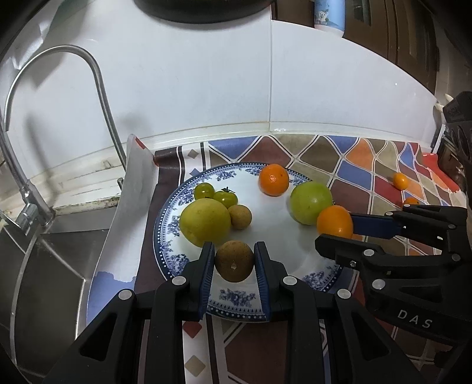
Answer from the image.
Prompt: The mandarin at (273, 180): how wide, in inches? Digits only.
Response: 1.6

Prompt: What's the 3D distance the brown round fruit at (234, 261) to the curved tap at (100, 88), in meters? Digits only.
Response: 0.216

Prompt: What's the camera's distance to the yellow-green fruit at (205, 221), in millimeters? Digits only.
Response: 157

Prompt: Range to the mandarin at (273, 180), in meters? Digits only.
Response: 0.215

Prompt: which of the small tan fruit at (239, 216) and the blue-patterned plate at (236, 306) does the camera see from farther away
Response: small tan fruit

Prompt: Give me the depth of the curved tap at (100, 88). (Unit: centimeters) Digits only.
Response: 12.8

